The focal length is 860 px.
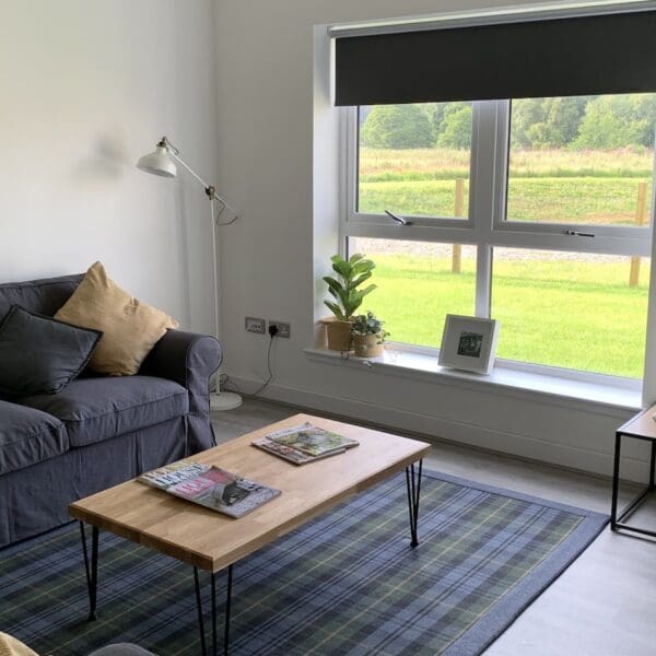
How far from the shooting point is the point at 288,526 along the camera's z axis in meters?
2.47

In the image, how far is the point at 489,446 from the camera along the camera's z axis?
4.19 m

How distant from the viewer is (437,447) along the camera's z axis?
4238 millimetres

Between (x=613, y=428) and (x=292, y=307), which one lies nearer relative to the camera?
(x=613, y=428)

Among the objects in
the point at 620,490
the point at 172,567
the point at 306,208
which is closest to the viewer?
the point at 172,567

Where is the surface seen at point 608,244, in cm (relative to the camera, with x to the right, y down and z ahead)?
(129, -38, 395)

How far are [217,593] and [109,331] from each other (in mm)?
1454

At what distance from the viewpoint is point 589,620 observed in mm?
2672

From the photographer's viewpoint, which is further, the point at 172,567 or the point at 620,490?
the point at 620,490

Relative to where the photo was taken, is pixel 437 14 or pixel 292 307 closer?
pixel 437 14

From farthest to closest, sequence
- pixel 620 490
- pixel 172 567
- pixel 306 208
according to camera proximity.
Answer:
pixel 306 208 > pixel 620 490 > pixel 172 567

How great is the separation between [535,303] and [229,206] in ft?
6.10

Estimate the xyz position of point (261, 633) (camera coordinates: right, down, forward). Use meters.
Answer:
(-0.20, 0.93, 2.60)

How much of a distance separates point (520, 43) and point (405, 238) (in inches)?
45.3

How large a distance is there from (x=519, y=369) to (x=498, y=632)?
6.22 ft

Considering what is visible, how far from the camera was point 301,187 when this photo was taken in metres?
4.69

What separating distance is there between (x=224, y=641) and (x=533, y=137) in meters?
2.77

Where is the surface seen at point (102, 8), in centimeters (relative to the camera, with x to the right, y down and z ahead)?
(-112, -158, 425)

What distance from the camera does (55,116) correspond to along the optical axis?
4102mm

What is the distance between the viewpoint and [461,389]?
168 inches

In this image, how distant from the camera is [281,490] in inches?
105

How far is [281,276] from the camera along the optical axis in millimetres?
4859

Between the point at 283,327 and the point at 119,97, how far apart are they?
152cm
